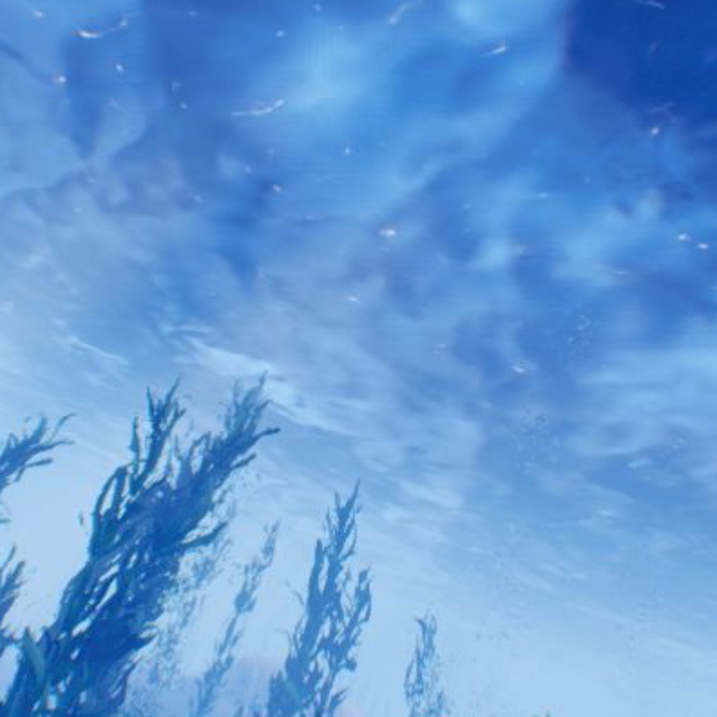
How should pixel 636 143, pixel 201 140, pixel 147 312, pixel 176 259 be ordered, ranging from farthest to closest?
1. pixel 147 312
2. pixel 176 259
3. pixel 201 140
4. pixel 636 143

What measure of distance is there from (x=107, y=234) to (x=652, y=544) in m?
19.8

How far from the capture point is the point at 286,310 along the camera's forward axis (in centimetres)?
1468

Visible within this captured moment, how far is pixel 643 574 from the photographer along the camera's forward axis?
23.4 m

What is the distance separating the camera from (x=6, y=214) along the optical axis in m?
15.3

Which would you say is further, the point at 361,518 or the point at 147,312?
the point at 361,518

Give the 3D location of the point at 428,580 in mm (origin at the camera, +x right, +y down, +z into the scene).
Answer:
(4718, 14900, 40112)

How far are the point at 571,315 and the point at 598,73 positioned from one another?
5.10m

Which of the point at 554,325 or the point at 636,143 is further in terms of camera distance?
the point at 554,325

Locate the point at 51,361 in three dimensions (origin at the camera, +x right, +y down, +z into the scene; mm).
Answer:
(-13488, 43, 25530)

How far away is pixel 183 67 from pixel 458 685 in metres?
60.3

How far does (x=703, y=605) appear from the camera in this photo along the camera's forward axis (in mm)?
24259

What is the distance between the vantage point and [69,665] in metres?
6.20

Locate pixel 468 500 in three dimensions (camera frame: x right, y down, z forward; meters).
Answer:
(4.25, 5.45, 22.81)

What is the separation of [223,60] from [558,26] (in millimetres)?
4912

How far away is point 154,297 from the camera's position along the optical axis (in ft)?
54.5

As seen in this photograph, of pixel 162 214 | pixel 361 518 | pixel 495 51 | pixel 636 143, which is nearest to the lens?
pixel 495 51

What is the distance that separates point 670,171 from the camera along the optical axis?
307 inches

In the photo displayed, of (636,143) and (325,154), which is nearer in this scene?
(636,143)

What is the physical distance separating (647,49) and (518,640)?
170ft

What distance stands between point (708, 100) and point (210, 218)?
9218mm

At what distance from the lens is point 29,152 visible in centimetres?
1246

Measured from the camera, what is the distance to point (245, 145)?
10085mm
